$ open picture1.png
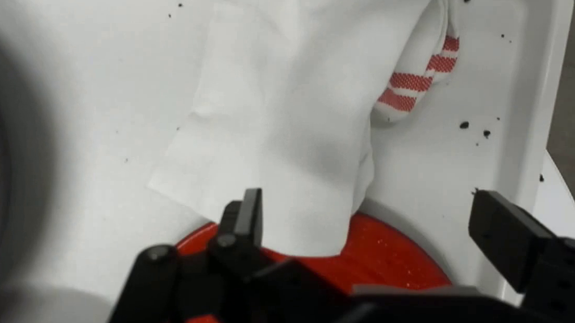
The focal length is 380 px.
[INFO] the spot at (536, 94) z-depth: 25.4 cm.
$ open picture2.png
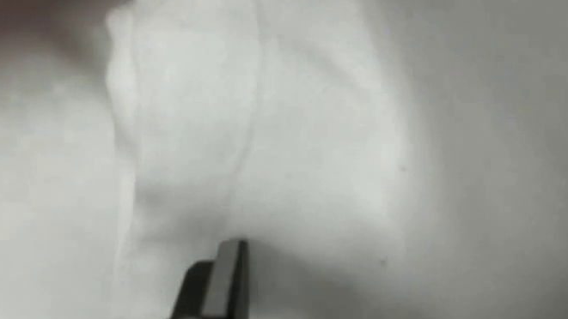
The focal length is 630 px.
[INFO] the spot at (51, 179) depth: 16.7 cm.
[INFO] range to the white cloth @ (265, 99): 14.5 cm.
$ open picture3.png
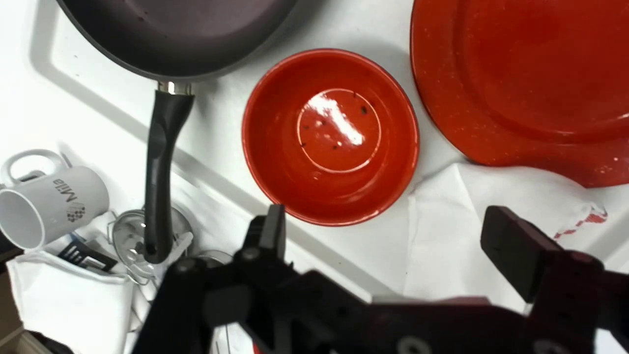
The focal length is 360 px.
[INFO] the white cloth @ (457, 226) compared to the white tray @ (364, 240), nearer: The white cloth.
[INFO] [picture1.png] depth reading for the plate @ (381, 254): 26.9 cm.
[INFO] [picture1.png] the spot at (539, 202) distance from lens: 28.1 cm.
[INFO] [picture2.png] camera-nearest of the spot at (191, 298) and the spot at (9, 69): The spot at (191, 298).
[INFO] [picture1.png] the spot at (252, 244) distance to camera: 11.0 cm.
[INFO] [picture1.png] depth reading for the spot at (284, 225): 25.4 cm.
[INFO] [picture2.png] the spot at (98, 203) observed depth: 16.8 cm.
